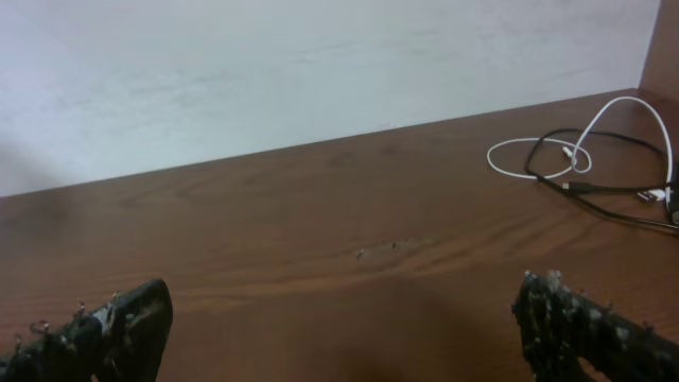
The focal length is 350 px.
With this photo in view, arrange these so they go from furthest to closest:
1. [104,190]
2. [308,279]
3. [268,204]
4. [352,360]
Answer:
[104,190]
[268,204]
[308,279]
[352,360]

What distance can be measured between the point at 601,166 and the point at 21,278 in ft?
2.38

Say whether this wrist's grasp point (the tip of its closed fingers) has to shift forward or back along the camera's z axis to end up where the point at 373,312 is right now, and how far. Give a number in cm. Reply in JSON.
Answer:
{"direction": "forward", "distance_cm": 20.0}

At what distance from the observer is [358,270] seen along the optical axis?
339mm

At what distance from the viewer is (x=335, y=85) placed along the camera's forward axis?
0.58 metres

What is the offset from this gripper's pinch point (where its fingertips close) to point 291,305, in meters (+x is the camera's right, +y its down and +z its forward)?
(-0.041, 0.071, 0.221)

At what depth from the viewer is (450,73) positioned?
578 millimetres

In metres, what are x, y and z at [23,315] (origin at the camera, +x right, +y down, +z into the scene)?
(-0.328, 0.133, 0.359)

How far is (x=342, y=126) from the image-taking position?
0.61 meters

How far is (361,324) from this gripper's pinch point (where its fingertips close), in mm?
208

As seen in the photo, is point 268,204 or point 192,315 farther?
point 268,204

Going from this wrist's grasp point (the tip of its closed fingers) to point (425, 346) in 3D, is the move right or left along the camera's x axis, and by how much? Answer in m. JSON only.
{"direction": "right", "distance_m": 0.068}

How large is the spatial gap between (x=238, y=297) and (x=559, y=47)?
0.62 meters

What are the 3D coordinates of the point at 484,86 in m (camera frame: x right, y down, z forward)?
(0.256, -0.178, 0.593)

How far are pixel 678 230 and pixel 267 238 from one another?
0.41m

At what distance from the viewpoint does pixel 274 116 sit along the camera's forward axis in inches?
23.43

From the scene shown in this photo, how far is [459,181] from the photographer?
44.4 cm

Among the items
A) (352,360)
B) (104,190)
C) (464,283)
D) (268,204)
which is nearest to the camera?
(352,360)

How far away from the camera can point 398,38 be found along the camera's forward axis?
546mm

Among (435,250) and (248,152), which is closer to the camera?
(435,250)

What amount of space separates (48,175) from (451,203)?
698mm

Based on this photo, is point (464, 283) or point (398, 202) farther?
point (398, 202)

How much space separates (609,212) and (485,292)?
0.17 meters

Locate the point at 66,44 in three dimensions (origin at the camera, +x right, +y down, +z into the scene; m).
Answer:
(-0.410, -0.221, 0.518)

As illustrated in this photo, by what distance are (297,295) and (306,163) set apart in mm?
273

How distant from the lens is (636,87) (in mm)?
608

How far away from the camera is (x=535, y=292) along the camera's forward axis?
0.09 meters
